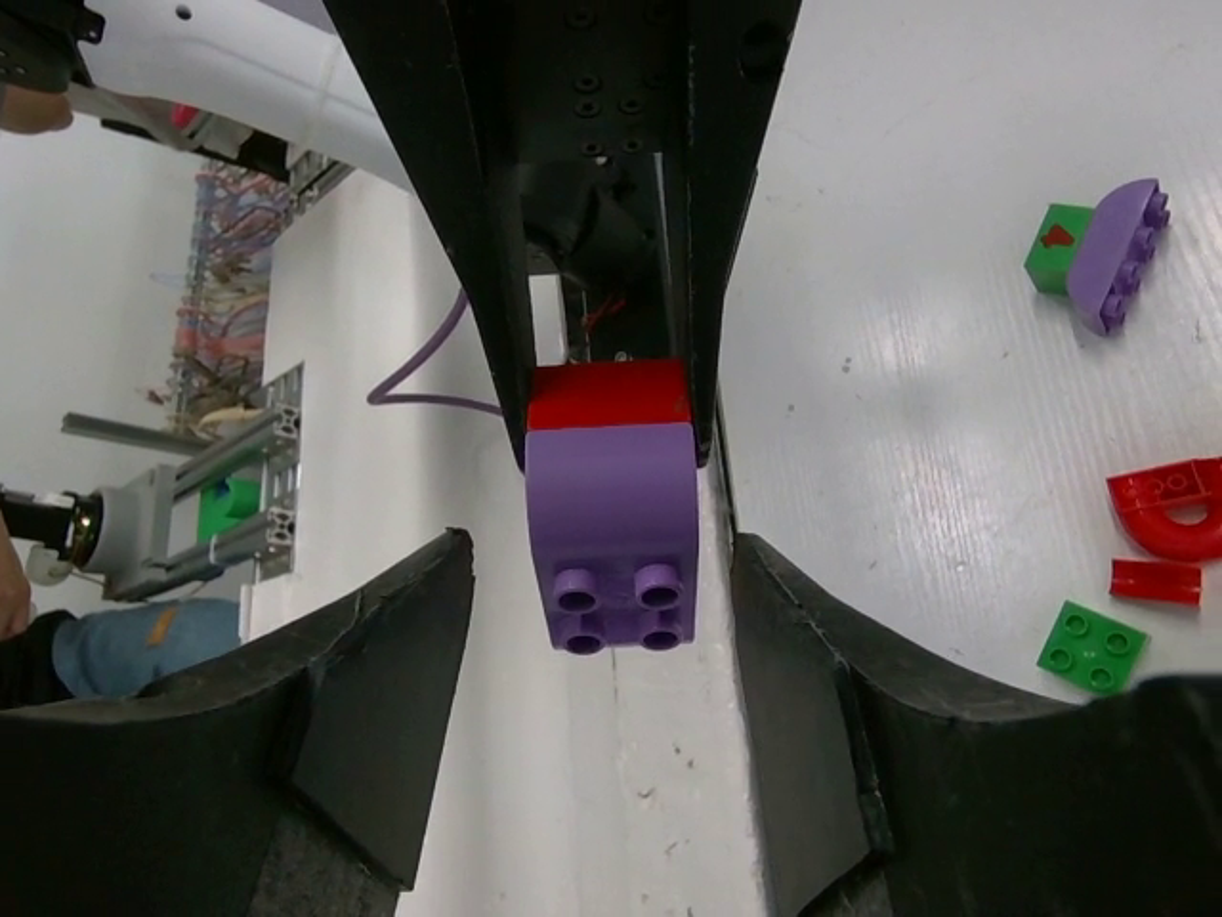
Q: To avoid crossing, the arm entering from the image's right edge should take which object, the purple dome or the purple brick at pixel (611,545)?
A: The purple dome
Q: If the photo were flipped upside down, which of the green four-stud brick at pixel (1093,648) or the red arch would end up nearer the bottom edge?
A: The red arch
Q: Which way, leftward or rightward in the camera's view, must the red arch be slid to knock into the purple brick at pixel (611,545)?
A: Leftward
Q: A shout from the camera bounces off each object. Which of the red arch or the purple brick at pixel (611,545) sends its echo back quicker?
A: The purple brick
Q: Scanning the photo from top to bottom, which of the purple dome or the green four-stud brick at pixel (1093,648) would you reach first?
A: The purple dome
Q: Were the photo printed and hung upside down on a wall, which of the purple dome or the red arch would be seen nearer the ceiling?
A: The red arch
